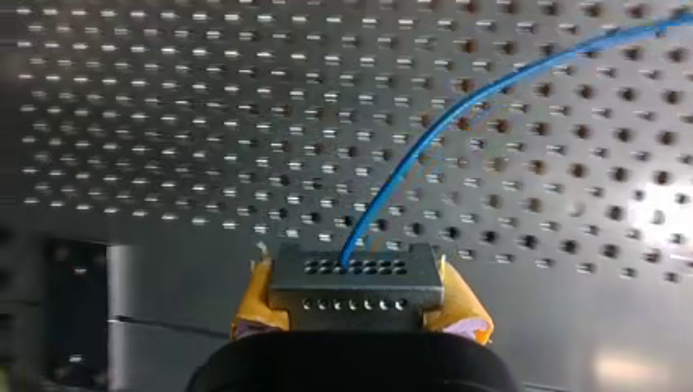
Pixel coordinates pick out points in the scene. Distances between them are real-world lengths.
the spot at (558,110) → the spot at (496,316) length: 11cm.
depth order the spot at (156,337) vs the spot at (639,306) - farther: The spot at (156,337).
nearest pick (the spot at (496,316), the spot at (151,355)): The spot at (496,316).
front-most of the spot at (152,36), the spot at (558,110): The spot at (558,110).
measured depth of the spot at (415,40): 26cm.
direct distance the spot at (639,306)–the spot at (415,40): 18cm.
